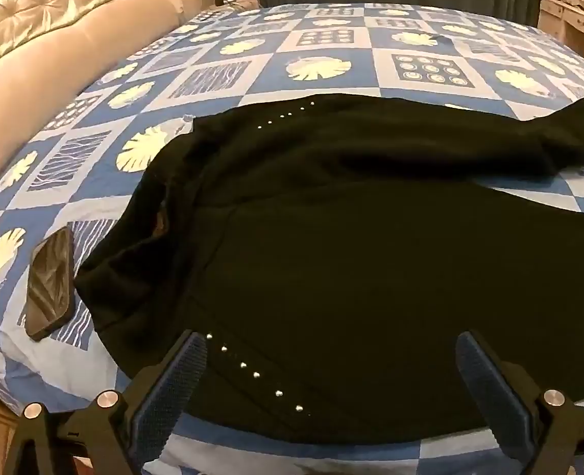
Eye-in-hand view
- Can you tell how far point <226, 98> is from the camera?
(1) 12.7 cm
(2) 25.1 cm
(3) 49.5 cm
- 3
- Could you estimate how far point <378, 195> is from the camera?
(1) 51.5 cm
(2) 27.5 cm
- 2
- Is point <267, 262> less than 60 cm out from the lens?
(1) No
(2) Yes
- 2
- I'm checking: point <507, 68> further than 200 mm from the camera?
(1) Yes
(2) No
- 1
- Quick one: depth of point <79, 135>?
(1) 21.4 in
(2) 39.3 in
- 1
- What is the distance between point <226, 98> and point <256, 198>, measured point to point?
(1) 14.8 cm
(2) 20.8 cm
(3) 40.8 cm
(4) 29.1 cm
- 4
